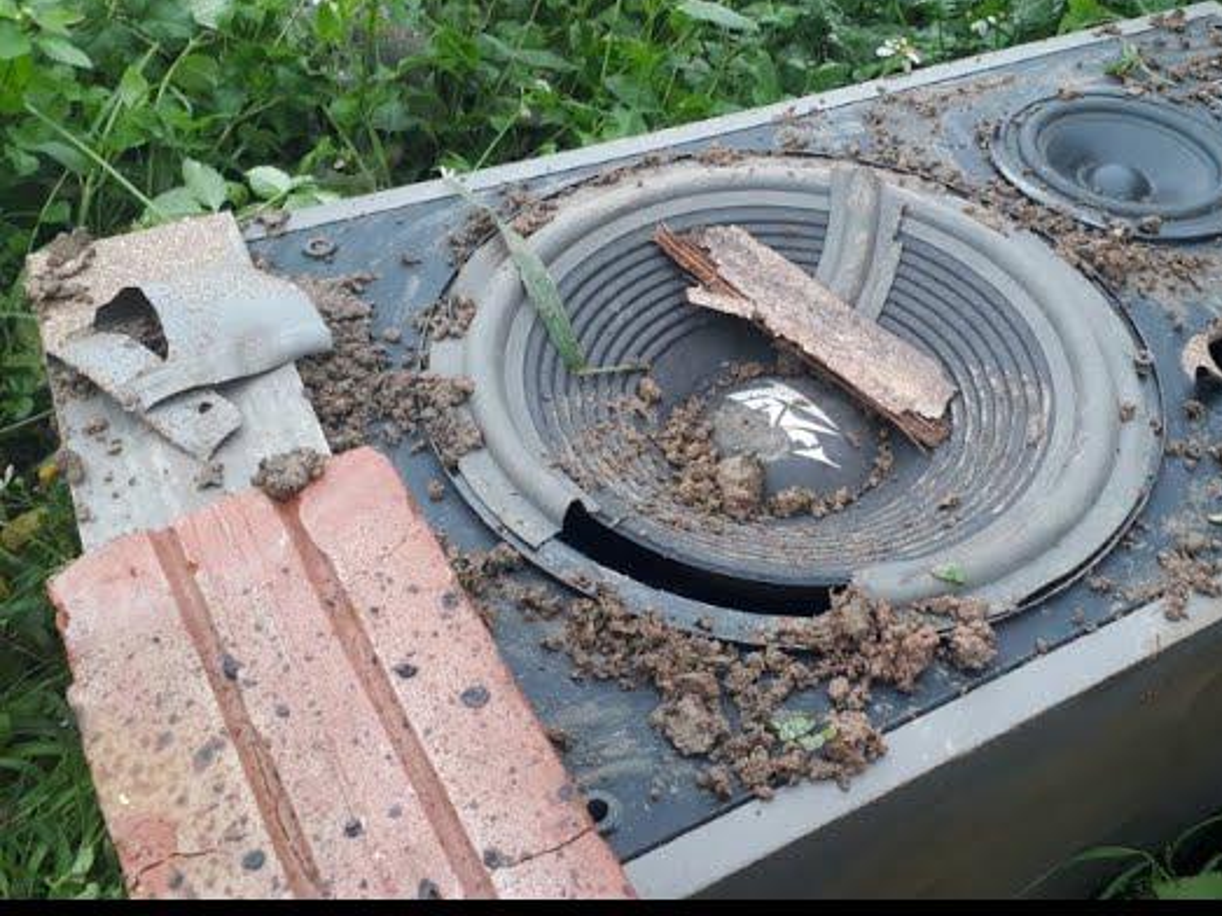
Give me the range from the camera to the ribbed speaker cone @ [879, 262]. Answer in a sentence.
Along the camera's viewing axis, the ribbed speaker cone @ [879, 262] is 81.8 centimeters out.

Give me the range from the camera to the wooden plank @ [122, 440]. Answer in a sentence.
Along the camera's viewing axis, the wooden plank @ [122, 440] is 68.6 centimeters out.

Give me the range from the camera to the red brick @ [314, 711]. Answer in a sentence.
Along the camera's viewing axis, the red brick @ [314, 711] is 57.8 centimeters out.

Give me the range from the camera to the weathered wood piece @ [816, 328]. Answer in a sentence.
Along the camera's viewing axis, the weathered wood piece @ [816, 328] is 79.6 centimeters out.

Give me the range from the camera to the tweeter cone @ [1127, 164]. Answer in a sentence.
Along the camera's viewing axis, the tweeter cone @ [1127, 164] is 90.0 centimeters out.

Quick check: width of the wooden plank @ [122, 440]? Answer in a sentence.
Edge to edge, the wooden plank @ [122, 440] spans 8.3 centimeters.

